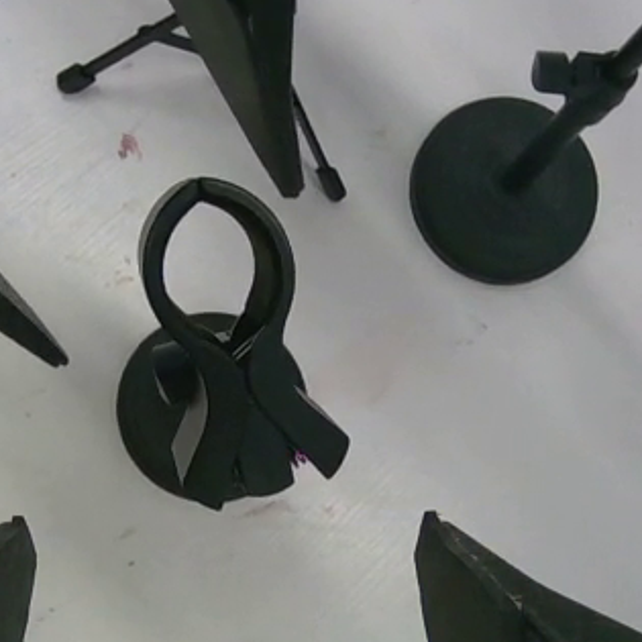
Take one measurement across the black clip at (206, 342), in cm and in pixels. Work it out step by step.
Physical size: about 9.3 cm
Edge pixels: (163, 197), (252, 493)
Apparent size = sqrt((252 - 163)^2 + (493 - 197)^2) = 309 px
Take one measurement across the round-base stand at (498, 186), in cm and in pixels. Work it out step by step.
Physical size: about 11.4 cm
Edge pixels: (437, 125), (569, 257)
Apparent size = sqrt((569 - 437)^2 + (257 - 125)^2) = 187 px
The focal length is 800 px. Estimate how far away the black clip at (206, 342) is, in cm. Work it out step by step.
Distance = focal length * physical size / apparent size = 800 * 9.3 / 309 = 24.1 cm
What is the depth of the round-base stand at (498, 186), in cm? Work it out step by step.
Distance = focal length * physical size / apparent size = 800 * 11.4 / 187 = 48.8 cm
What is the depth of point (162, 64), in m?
0.483
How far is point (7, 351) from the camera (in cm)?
46.5
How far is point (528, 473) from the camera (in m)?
0.486
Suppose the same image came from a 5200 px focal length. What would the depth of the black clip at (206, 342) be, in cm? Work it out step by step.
Distance = focal length * physical size / apparent size = 5200 * 9.3 / 309 = 156.5 cm
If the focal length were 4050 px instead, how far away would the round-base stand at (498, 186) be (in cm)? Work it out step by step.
Distance = focal length * physical size / apparent size = 4050 * 11.4 / 187 = 246.9 cm
